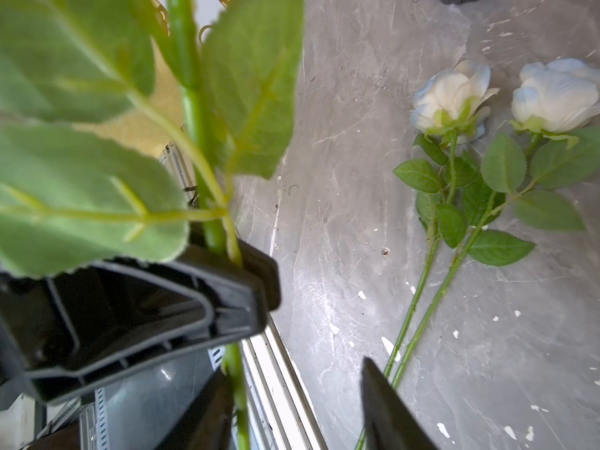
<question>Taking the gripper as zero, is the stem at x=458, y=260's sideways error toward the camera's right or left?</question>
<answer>Right.</answer>
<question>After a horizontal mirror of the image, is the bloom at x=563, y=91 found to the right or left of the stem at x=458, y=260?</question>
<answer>Left.</answer>
